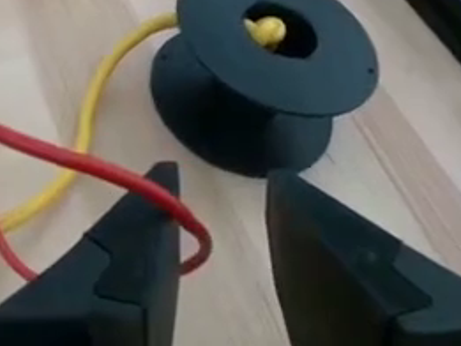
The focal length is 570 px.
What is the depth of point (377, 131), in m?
0.213
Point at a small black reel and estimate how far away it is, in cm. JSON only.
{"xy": [249, 99], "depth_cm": 15.8}
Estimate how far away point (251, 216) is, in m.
0.174
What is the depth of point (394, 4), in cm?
27.1
